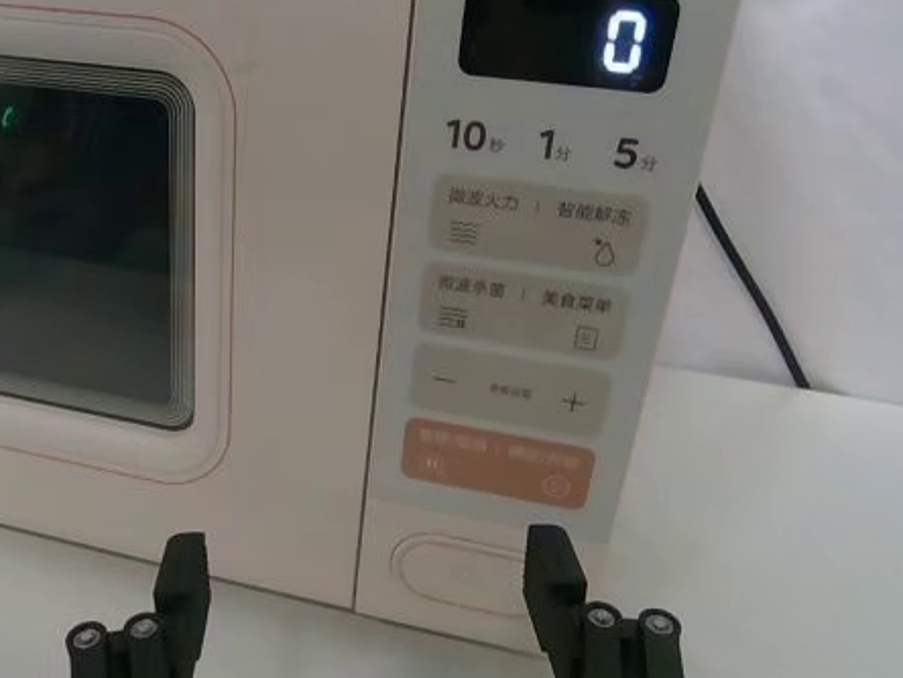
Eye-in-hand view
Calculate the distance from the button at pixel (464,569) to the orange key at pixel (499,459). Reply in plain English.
About 1.8 inches.
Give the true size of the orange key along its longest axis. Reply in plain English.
About 2.3 inches, I think.
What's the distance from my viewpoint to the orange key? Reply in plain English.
It's 10.0 inches away.
